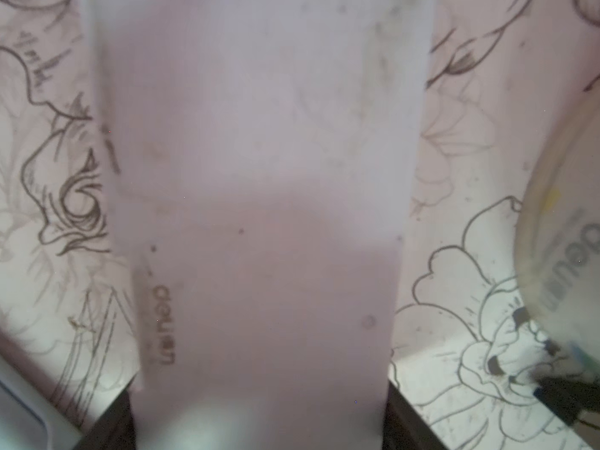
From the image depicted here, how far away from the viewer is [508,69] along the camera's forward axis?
3.40 inches

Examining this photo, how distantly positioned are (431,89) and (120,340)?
0.12m

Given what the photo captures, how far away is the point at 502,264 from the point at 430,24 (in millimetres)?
74

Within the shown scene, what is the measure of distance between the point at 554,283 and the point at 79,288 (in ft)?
0.46

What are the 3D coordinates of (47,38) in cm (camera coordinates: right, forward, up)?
(-6.5, 6.4, 4.5)

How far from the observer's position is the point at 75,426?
9.4 cm

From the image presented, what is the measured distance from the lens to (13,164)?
6.9 centimetres

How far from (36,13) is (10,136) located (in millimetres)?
31

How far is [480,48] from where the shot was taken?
84mm

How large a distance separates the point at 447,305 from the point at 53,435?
0.441ft

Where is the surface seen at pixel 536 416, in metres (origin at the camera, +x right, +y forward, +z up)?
(0.085, 0.122, -0.065)

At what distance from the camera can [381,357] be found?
7.3 centimetres

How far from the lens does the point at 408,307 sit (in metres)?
0.10

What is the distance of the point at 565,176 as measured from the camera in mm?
89

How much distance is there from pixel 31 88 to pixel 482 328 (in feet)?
0.50

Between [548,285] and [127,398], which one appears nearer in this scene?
[127,398]

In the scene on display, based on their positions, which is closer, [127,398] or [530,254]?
[127,398]

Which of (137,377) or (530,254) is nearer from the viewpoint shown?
(137,377)

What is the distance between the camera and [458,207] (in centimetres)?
9.5

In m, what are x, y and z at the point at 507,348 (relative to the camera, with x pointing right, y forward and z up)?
(0.070, 0.112, -0.039)

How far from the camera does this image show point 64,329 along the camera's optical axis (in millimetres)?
84
